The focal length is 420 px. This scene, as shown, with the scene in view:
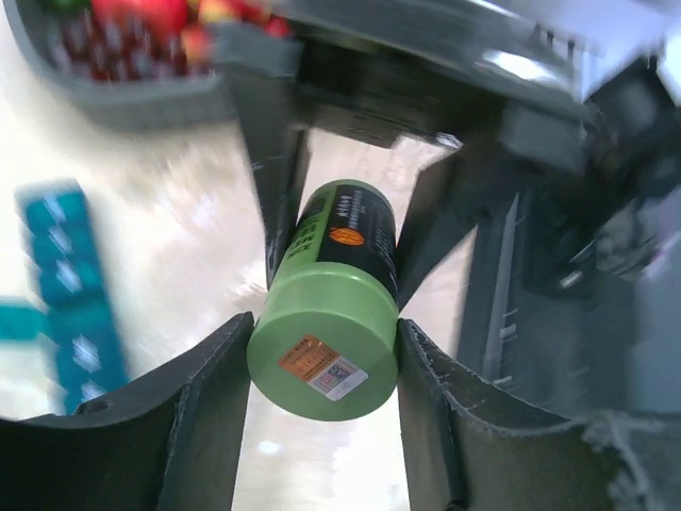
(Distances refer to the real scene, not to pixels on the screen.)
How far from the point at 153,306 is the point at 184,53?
0.21 metres

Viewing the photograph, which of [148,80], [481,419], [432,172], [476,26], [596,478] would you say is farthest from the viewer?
[148,80]

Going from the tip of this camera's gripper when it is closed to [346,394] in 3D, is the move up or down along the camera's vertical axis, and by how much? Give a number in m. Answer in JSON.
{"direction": "down", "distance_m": 0.020}

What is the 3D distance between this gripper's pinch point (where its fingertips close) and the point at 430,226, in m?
0.05

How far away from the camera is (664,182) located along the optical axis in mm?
292

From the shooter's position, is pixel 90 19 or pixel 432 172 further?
pixel 90 19

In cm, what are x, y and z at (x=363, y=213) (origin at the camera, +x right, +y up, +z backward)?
(0.7, 1.9, -17.9)

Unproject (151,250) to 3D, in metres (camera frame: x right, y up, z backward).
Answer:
(-0.148, 0.006, -0.313)

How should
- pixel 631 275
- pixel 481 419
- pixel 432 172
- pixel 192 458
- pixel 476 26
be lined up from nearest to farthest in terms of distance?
pixel 481 419
pixel 192 458
pixel 476 26
pixel 432 172
pixel 631 275

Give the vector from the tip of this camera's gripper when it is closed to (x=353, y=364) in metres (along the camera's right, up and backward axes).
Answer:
(0.010, -0.009, 0.019)

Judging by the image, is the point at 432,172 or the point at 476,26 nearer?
the point at 476,26

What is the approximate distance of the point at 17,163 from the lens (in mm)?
321

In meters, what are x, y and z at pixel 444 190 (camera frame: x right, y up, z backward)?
(0.033, 0.024, -0.143)

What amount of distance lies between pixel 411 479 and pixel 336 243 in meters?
0.08

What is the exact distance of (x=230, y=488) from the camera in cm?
11.2

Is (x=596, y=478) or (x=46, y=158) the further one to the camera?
(x=46, y=158)

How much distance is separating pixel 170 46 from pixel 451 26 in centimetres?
31.6

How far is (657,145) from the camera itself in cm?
27.4

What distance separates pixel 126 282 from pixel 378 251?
0.727 feet

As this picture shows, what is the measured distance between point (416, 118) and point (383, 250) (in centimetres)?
5.1

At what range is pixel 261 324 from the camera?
12.7 cm

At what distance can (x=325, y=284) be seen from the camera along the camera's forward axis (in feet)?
0.43

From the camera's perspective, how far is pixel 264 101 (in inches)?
4.54

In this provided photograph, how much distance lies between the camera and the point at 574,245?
38.6 cm

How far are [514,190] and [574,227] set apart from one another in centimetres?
30.2

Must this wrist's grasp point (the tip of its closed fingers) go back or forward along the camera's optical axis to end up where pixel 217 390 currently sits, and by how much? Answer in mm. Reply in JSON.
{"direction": "back", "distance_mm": 48}

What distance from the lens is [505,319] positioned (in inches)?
13.73
